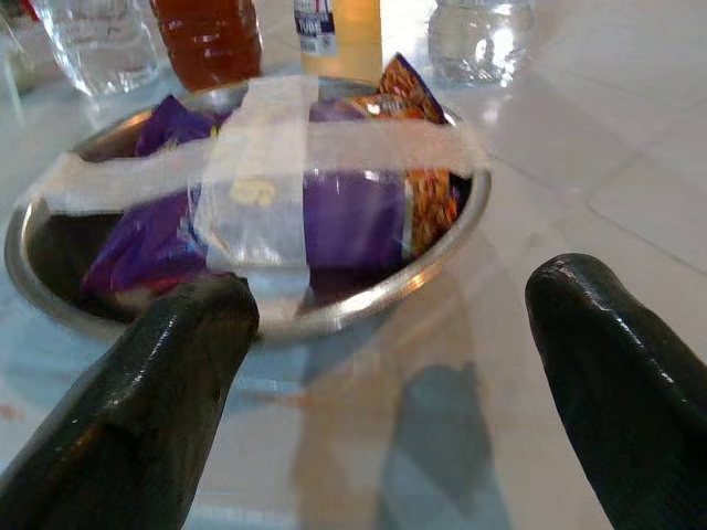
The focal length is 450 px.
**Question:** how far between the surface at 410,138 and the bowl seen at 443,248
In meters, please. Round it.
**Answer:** approx. 0.05 m

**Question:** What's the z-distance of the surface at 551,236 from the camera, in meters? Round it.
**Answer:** approx. 0.17 m

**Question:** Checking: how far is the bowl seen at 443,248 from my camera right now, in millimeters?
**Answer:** approx. 122 mm

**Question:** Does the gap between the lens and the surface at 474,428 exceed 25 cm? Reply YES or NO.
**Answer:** NO

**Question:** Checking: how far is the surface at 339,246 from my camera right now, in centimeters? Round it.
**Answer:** approx. 13 cm

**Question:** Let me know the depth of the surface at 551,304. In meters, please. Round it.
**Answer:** approx. 0.09 m

